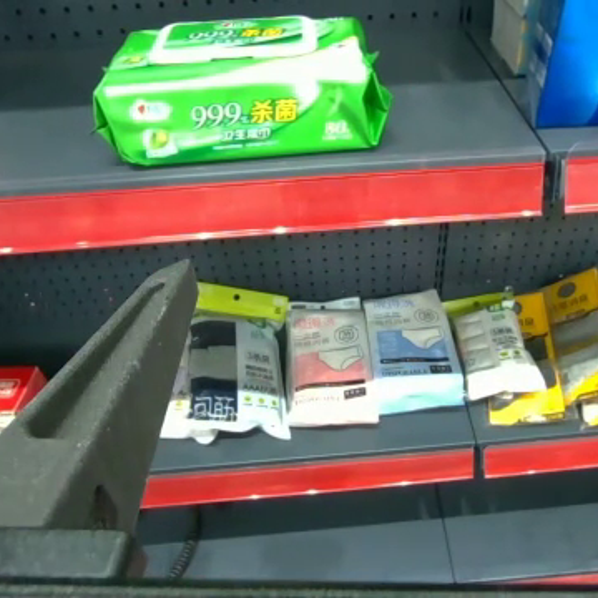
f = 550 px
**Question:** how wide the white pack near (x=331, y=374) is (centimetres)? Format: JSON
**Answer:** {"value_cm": 11.0}

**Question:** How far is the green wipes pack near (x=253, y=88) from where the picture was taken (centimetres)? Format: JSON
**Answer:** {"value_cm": 36.6}

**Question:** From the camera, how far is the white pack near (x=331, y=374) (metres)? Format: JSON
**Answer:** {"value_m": 0.738}

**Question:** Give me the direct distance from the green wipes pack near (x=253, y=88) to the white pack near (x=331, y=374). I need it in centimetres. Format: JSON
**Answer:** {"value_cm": 44.6}

